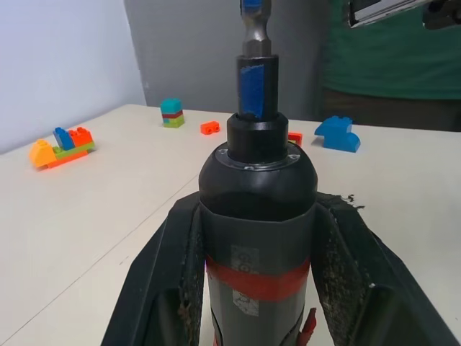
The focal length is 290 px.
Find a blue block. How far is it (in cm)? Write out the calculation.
Position in the image: (65, 140)
Edges: (58, 127), (69, 149)
Size in the image = √((69 - 58)² + (149 - 127)²) = 25 px
Actual size ≈ 4.1 cm
Distance = focal length × actual size / size in the image = 290 × 4.1 / 25 = 47.6 cm
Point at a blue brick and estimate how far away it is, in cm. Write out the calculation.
Position in the image: (170, 106)
Edges: (160, 106), (181, 106)
Size in the image = 181 - 160 = 21 px
Actual size ≈ 4.0 cm
Distance = focal length × actual size / size in the image = 290 × 4.0 / 21 = 55.2 cm
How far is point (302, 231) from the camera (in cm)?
7.5
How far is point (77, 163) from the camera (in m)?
0.478
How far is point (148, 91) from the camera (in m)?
0.900
